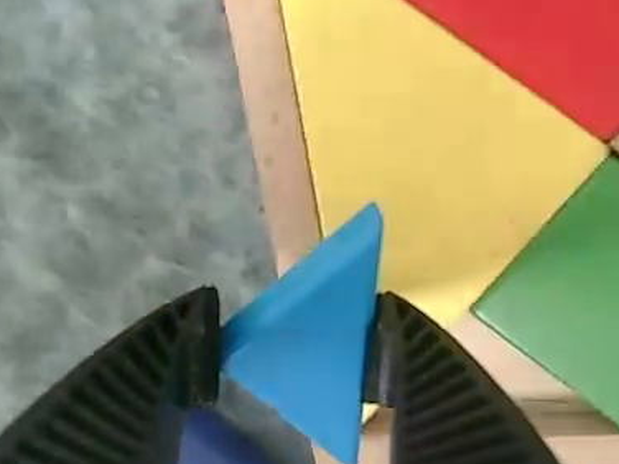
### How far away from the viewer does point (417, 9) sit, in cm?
13.3

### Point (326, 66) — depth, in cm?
14.1

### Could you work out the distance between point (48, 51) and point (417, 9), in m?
0.093

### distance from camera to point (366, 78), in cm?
14.0

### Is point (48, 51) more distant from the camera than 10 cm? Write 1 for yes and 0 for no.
1

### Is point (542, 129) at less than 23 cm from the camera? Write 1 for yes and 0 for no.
1

